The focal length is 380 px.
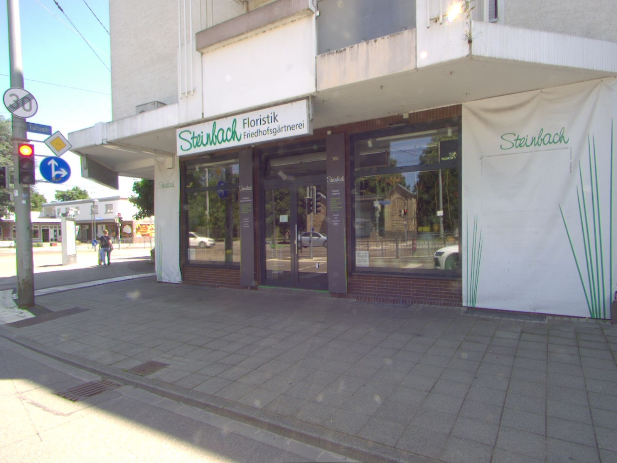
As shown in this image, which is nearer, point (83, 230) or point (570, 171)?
point (570, 171)

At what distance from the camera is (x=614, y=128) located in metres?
5.08

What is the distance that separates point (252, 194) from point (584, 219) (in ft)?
20.2

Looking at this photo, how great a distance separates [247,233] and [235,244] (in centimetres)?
102

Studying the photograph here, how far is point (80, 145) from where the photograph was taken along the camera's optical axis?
9.23 meters

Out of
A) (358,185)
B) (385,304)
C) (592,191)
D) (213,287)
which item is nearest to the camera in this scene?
(592,191)

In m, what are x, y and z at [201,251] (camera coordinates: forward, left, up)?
(10.02, 2.80, -0.50)

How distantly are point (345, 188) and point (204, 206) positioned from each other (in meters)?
5.00

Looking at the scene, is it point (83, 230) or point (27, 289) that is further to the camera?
point (83, 230)

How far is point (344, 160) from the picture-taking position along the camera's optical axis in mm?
7221

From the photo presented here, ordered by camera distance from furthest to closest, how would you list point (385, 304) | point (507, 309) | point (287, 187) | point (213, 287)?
point (213, 287) → point (287, 187) → point (385, 304) → point (507, 309)

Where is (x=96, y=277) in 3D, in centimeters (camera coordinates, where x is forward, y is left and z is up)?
(1265, 692, -146)

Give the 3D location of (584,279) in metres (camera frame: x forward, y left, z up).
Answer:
(5.29, -3.98, -0.67)

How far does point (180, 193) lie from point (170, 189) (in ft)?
1.19

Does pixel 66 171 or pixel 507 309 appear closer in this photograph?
pixel 507 309

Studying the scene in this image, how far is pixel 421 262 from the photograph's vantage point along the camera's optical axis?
261 inches

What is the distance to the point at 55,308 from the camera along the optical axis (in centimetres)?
803

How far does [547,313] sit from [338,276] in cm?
352

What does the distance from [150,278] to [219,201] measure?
3159 millimetres

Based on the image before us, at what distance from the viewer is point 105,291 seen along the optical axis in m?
9.68

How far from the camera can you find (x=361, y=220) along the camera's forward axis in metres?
7.83

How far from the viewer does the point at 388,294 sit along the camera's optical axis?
22.8ft

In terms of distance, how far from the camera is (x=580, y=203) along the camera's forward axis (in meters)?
5.32
